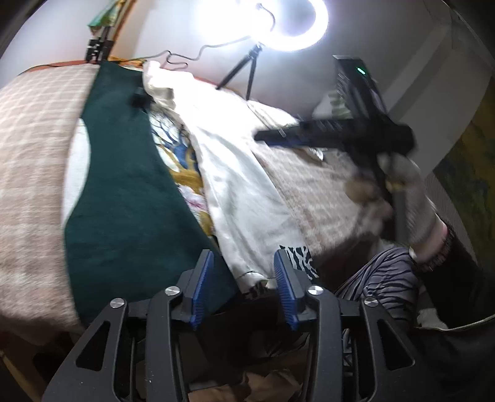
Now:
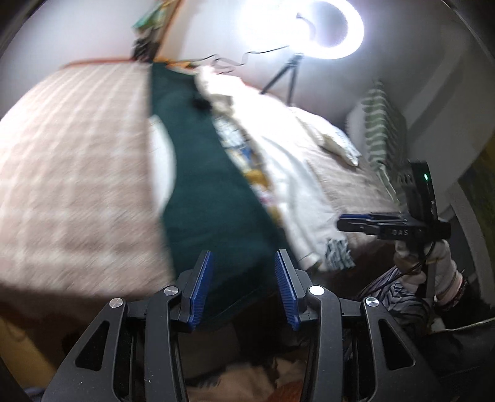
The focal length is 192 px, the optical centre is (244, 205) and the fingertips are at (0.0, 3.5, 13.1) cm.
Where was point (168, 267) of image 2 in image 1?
[70, 289]
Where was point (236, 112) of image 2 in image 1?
[176, 106]
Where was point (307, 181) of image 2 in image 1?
[256, 179]
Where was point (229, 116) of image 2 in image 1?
[168, 110]
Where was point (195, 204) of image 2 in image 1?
[108, 213]
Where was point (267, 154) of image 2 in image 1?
[205, 149]
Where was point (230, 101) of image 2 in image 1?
[171, 94]
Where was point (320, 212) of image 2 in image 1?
[272, 214]
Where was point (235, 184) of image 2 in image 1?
[159, 187]
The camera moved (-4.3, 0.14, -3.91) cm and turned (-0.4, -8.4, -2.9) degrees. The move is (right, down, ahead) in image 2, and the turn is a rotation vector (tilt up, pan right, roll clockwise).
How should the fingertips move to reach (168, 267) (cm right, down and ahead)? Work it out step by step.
Match in image 1: (70, 289)
Lens distortion: too large to triangulate
Estimated depth ≈ 13.0 cm
Right of the camera ≈ -5.7 cm
Down from the camera ≈ 4.6 cm
Offset = (right, down, depth) - fingertips = (-5.7, 4.6, 13.0) - (0.0, 3.5, 13.1) = (-5.7, 1.1, -0.1) cm
Between the fingers? no
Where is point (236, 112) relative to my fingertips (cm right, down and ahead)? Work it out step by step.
Match in image 1: (176, 106)
Lens distortion: too large to triangulate
Estimated depth ≈ 31.0 cm
Right of the camera ≈ -1.5 cm
Down from the camera ≈ -16.5 cm
Offset = (right, down, depth) - fingertips = (-1.5, -16.5, 31.0) - (0.0, 3.5, 13.1) = (-1.5, -20.0, 17.9) cm
Between the fingers? no
